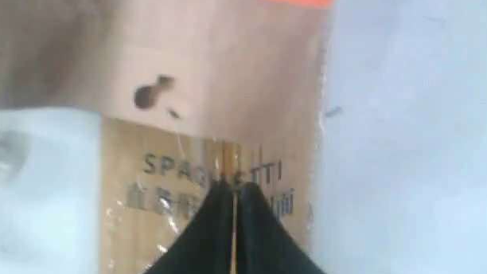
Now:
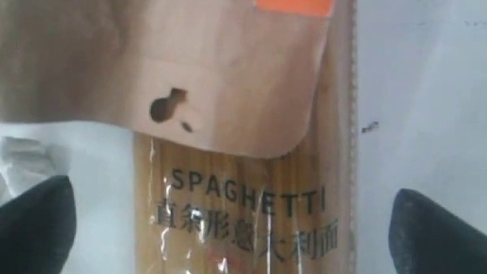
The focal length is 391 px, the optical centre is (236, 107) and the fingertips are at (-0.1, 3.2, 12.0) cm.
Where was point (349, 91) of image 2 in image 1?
[318, 78]
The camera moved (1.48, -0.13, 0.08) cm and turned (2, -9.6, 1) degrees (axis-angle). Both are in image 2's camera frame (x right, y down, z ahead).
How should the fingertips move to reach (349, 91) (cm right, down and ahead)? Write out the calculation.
Same point in image 1: (318, 78)
Lens distortion: small
Without the rotation = (318, 78) rotated by (-2, 9.6, -1) degrees = (389, 89)
Shift in x = 389 - 349 = 40 px
Pixels from centre = 389 - 236 = 153 px
Depth = (focal length * move right - pixels from centre * move ahead) / shift = (391 * 1.48 - 153 * 0.08) / 40 = (578.68 - 12.24) / 40 = 566.44 / 40 = 14.2 cm
Right of the camera = (x - centre x) * depth / focal length = (349 - 236) * 14.2 / 391 = 4.1 cm
Down from the camera = (y - centre y) * depth / focal length = (91 - 107) * 14.2 / 391 = -0.6 cm
From the fingertips = (right, down, depth) - fingertips = (4.1, -0.6, 14.2) - (-0.1, 3.2, 12.0) = (4.2, -3.8, 2.2) cm
Between the fingers? no
